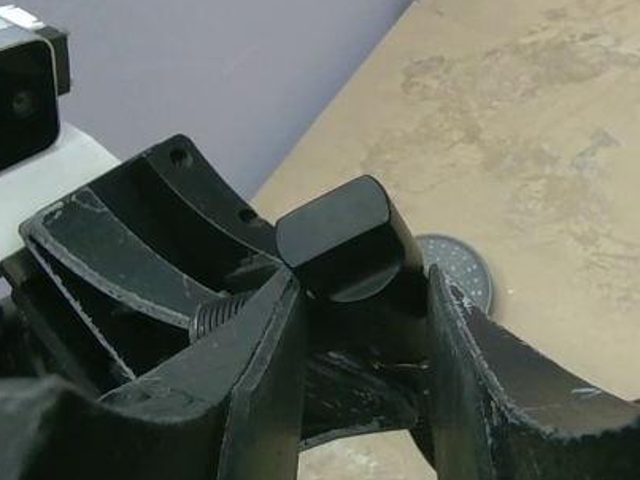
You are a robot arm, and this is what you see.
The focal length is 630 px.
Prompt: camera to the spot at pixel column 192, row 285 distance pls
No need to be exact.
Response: 8in

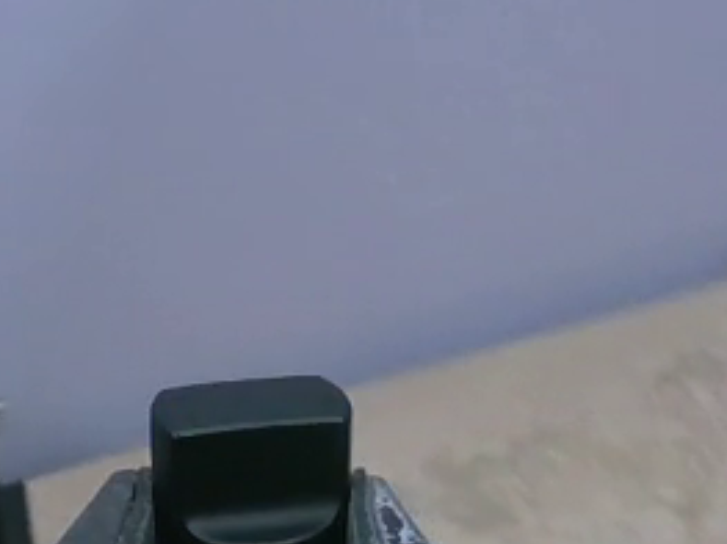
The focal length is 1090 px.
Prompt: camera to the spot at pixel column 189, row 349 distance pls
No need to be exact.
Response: 33in

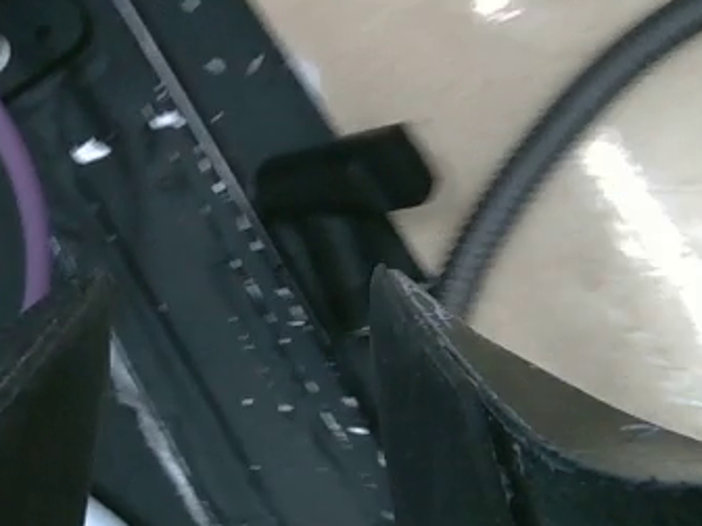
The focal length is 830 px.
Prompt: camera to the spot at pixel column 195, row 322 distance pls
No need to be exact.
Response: 11in

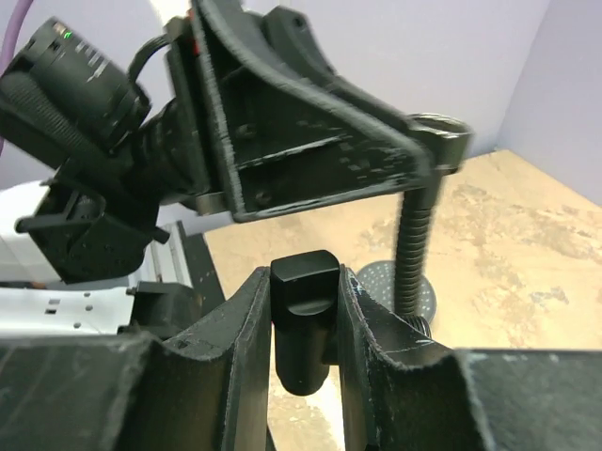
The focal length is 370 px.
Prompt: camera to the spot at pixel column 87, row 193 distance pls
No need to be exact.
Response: 9in

